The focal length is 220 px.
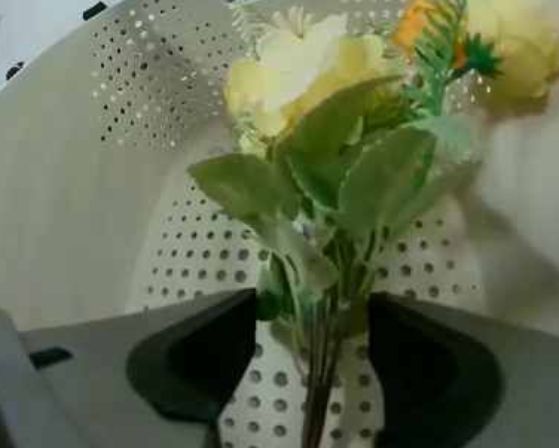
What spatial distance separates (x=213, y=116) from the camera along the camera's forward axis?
19.9cm

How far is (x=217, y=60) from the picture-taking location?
15.9cm

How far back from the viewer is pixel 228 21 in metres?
0.128

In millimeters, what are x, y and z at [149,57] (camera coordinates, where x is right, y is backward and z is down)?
(-117, -150, -135)

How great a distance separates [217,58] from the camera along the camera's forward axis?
158 mm

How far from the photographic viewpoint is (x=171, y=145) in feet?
0.652

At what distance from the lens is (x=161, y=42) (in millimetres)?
142

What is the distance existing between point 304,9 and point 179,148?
0.524 ft

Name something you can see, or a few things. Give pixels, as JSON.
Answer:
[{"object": "basket wall", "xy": [73, 177]}, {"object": "flower stems", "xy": [314, 402]}, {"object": "blooms", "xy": [304, 72]}]

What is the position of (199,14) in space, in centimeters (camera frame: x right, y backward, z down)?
(-6.7, -12.3, -15.1)

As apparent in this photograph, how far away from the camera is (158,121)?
184mm

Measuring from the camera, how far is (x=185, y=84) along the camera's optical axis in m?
0.177
